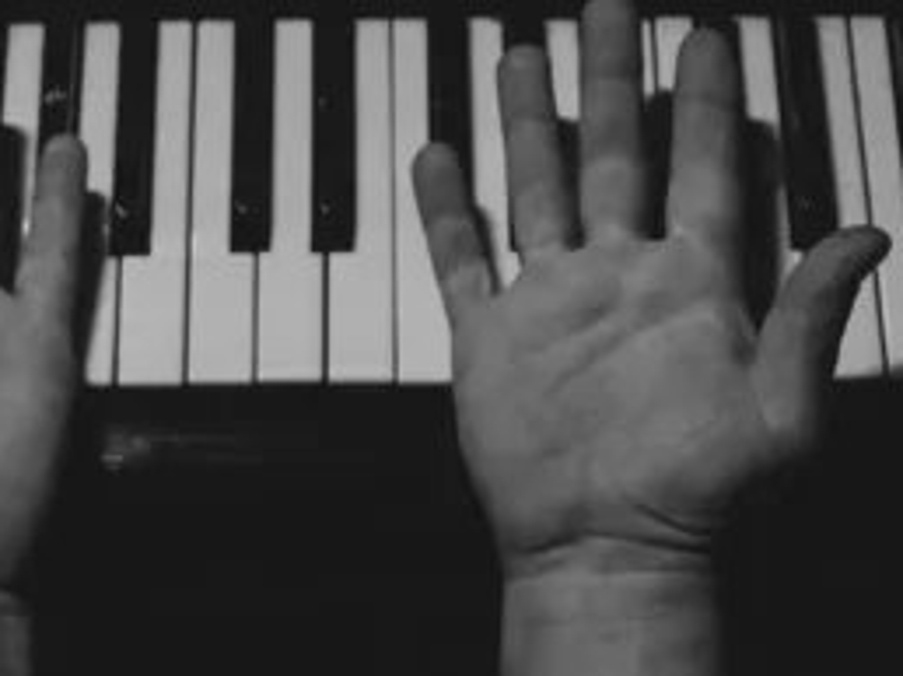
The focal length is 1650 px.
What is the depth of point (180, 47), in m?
0.594
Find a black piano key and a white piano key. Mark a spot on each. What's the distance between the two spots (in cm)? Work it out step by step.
Black piano key: at (334, 134), depth ≈ 57.4 cm
White piano key: at (215, 225), depth ≈ 57.0 cm
Difference across the image ≈ 5.2 cm
Depth difference = 57.4 - 57.0 = 0.4 cm
Straight-line distance = sqrt(difference across the image^2 + depth difference^2) = sqrt(5.2^2 + 0.4^2) = 5.2 cm
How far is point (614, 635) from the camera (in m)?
0.522
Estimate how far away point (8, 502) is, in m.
0.538
